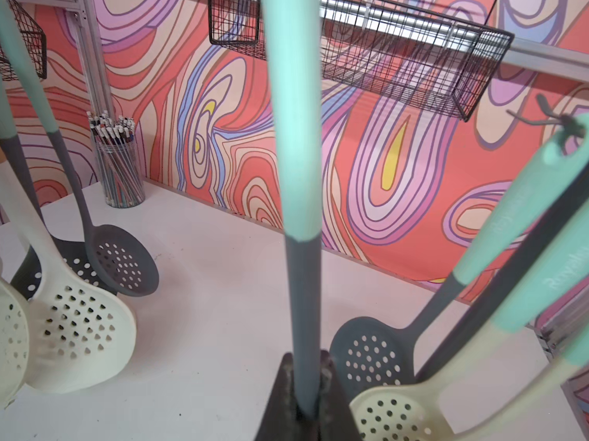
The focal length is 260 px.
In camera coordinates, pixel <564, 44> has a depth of 38.2 centimeters.
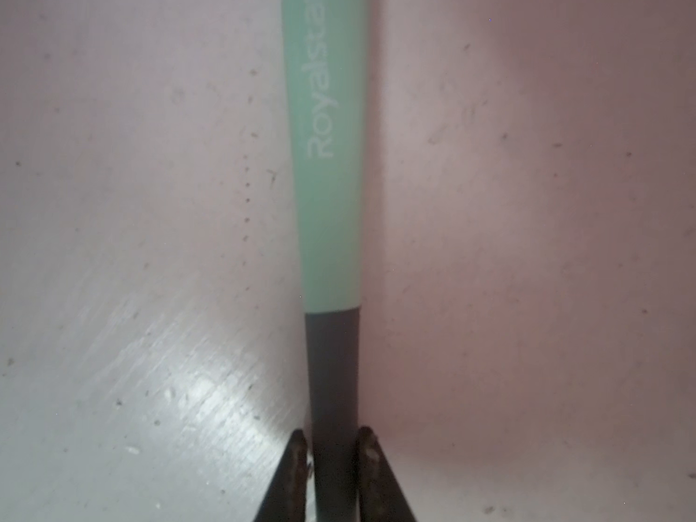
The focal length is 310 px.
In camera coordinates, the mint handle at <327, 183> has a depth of 8.1 centimeters.
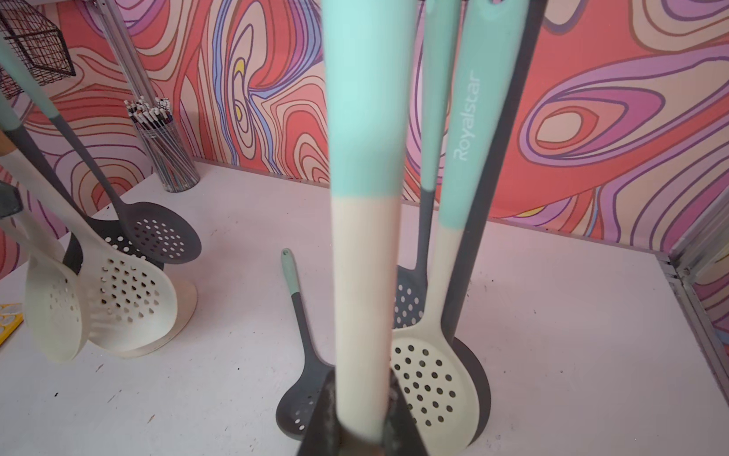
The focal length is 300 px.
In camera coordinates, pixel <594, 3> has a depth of 40.4 centimeters.
